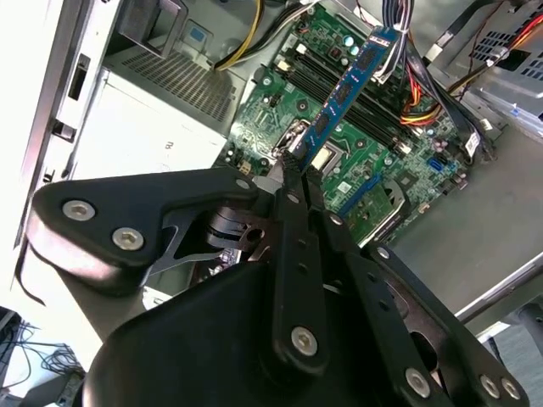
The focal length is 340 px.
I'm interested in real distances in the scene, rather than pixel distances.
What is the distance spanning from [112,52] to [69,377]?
94.23 inches

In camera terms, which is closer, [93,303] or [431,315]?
[93,303]

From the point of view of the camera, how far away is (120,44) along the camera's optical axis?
0.676 ft

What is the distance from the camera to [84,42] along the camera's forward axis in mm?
172

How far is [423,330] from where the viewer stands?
0.320 feet

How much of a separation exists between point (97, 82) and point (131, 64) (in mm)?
29

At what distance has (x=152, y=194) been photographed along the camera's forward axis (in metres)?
0.088

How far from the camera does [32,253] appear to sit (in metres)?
0.071

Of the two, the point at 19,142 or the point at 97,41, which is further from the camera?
the point at 19,142

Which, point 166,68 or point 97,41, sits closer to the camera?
point 97,41

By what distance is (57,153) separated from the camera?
0.206 meters

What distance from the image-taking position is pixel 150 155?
21.6 centimetres

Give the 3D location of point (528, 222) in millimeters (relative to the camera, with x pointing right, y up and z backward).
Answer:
(222, -18, -286)

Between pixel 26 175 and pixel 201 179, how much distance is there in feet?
0.544

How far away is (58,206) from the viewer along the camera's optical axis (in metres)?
0.071

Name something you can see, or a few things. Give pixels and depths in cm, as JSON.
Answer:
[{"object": "motherboard", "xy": [357, 149], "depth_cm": 36.1}]

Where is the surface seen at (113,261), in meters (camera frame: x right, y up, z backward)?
(-0.031, -0.012, -0.066)
